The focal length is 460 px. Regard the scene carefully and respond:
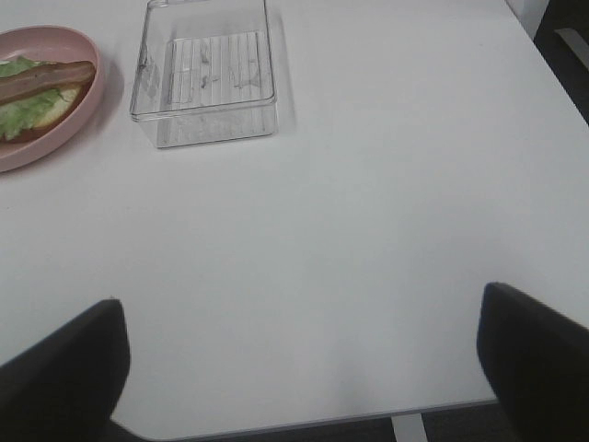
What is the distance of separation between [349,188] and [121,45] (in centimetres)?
33.9

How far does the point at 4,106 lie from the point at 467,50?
1.561ft

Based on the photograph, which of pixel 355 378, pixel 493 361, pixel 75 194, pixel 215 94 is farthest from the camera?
pixel 215 94

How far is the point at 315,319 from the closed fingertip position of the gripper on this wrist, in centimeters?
22.3

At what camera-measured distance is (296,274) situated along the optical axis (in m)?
0.36

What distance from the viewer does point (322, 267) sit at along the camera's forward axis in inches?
14.16

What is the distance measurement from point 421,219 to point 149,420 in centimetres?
24.8

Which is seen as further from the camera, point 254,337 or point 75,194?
point 75,194

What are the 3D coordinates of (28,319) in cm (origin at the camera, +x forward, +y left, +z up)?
(35.5, 20.3, -8.9)

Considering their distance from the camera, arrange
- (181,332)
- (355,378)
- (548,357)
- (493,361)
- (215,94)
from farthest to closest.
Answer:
1. (215,94)
2. (181,332)
3. (355,378)
4. (493,361)
5. (548,357)

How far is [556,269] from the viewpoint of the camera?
0.34 metres

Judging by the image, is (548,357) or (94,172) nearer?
(548,357)

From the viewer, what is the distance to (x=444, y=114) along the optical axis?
0.44 m

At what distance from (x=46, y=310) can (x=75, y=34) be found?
31.5 centimetres

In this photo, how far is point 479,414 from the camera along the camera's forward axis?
295 mm

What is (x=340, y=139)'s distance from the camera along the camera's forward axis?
43.5cm

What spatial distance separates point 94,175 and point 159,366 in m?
0.20

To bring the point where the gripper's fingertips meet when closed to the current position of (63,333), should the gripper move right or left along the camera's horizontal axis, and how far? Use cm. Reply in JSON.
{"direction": "left", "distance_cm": 4.9}

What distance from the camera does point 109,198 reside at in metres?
0.42

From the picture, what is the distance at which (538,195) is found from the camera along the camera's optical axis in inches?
15.03

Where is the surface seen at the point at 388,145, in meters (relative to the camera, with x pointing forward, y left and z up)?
(0.426, -0.087, 0.054)

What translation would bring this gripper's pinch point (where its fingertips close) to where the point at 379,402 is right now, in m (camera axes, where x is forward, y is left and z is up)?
(0.181, -0.055, -0.098)

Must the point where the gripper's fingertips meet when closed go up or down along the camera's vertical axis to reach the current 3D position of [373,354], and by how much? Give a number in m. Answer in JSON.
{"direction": "down", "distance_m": 0.073}

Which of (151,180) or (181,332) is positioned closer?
(181,332)

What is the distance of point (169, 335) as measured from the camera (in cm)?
33.9

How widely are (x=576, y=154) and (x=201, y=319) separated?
1.132 feet

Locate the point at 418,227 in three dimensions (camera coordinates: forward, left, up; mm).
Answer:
(373, -100, -20)
